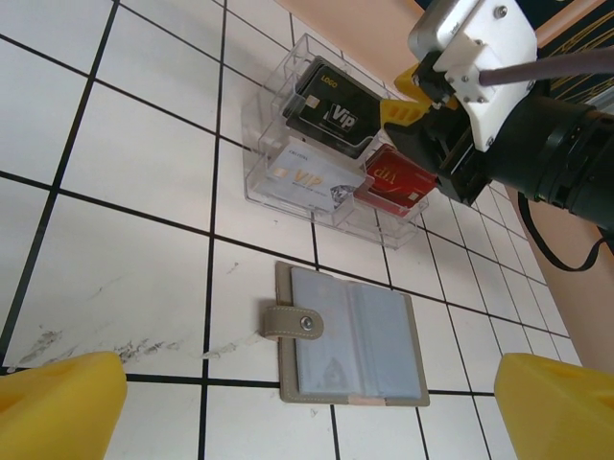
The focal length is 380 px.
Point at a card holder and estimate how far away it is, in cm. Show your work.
Pixel: (369, 344)
Edge pixels: (345, 403), (348, 281)
Span in pixels = √((348 − 345)² + (403 − 281)²) = 122 px
True span ≈ 10.2 cm
Depth = focal length × true span / span in pixels = 380 × 10.2 / 122 = 31.8 cm
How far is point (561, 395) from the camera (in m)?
0.07
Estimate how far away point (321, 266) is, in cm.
33.2
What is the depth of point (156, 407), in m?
0.20
